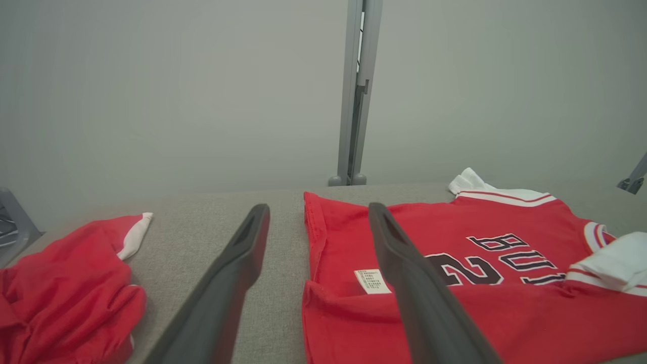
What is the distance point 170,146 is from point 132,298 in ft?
1.754

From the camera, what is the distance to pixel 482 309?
211 millimetres

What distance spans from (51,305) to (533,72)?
0.955 metres

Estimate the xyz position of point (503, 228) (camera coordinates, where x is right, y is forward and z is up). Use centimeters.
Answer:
(23.2, 31.8, -4.8)

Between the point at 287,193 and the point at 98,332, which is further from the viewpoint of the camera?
the point at 287,193

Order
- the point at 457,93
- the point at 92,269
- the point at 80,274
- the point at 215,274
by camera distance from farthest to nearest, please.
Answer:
the point at 457,93, the point at 92,269, the point at 80,274, the point at 215,274

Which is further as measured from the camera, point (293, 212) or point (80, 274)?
point (293, 212)

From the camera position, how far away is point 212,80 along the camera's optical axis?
562mm

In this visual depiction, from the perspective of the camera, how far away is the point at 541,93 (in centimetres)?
65.1

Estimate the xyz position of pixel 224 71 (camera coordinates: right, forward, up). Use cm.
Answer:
(-22.5, 55.6, 27.2)

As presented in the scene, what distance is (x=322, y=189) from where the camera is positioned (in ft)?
1.414

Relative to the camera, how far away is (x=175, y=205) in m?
0.386

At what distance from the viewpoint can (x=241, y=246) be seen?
0.254ft

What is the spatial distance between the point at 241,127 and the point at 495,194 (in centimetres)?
55.6

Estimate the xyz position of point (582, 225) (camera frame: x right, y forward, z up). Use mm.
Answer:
(347, 319, -46)

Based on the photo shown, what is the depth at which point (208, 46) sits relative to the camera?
20.74 inches

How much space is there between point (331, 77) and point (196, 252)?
0.484 m

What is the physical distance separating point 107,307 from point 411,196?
392mm

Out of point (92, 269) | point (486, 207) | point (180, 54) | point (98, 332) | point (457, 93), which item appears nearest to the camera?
point (98, 332)

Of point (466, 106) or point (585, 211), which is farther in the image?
point (466, 106)

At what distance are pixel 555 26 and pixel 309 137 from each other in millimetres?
656

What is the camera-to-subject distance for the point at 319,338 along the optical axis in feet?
0.607

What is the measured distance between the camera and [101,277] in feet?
0.680
